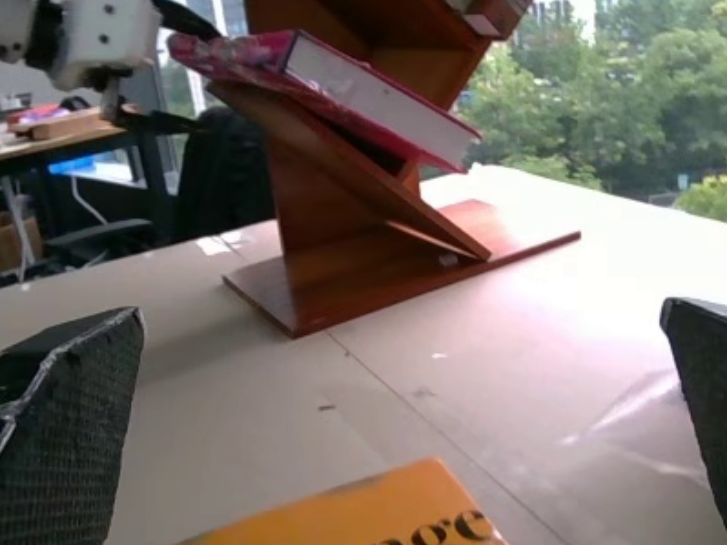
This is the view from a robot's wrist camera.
[request] distance from camera to the point at column 471, row 267?
(1) 106 centimeters
(2) 58 centimeters
(3) 32 centimeters
(4) 18 centimeters
[reply] (2)
[request] distance from camera to the point at column 478, row 489?
(1) 67 centimeters
(2) 34 centimeters
[reply] (2)
[request] distance from camera to the point at column 467, row 281?
(1) 114 centimeters
(2) 57 centimeters
[reply] (2)
[request] distance from camera to the point at column 385, row 190?
(1) 55 centimeters
(2) 88 centimeters
[reply] (1)
[request] distance from camera to the point at column 212, row 33?
(1) 48 centimeters
(2) 101 centimeters
[reply] (1)
